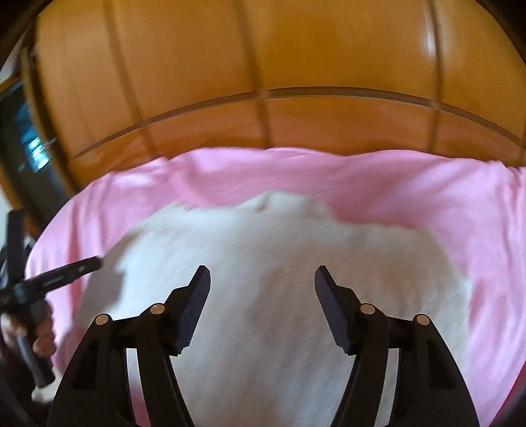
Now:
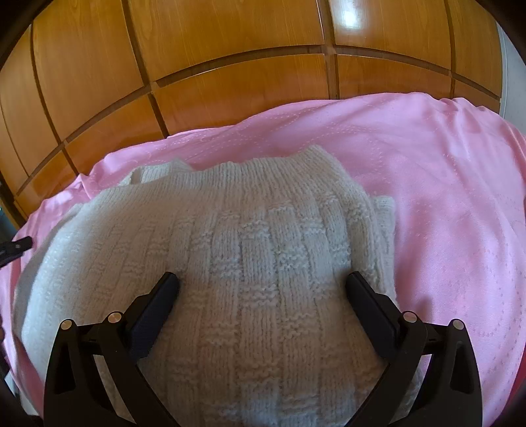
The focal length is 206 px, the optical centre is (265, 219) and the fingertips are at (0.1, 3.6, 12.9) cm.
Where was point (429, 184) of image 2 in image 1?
[488, 266]
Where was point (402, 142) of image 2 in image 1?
[477, 219]
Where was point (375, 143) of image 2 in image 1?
[459, 216]
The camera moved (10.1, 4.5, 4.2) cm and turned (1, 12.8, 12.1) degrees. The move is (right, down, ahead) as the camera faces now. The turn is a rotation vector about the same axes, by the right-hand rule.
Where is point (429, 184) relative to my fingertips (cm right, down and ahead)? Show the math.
In image 1: (488, 266)
Lens distortion: too large to triangulate
Depth by eye ≈ 17.0 cm
Right of the camera ≈ 18.0 cm
Down from the camera ≈ -3.9 cm
Offset = (right, down, depth) − fingertips = (18.0, -3.9, 17.0) − (0.1, 3.6, 12.9) = (17.9, -7.5, 4.1) cm
Would the fingertips close on that exact spot? no
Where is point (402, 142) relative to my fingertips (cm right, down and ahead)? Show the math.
In image 1: (477, 219)
Lens distortion: large, but it mostly cancels out here
Without the rotation = (477, 219) rotated by (-1, -12.8, -12.1) degrees = (396, 190)
Shift in y = 190 − 142 = 48 px
Pixels from centre = 190 − 219 = -29 px
Depth = (focal length × move down − pixels from centre × move ahead) ÷ shift = (206 × 4.5 − (-29) × 4.2) ÷ 48 = (927 − (-121.8)) ÷ 48 = 1048.8 ÷ 48 = 21.8 cm
Right of the camera ≈ 18.6 cm
Down from the camera ≈ -10.5 cm
Offset = (right, down, depth) − fingertips = (18.6, -10.5, 21.8) − (0.1, 3.6, 12.9) = (18.5, -14.1, 8.9) cm
Would the fingertips close on that exact spot? no
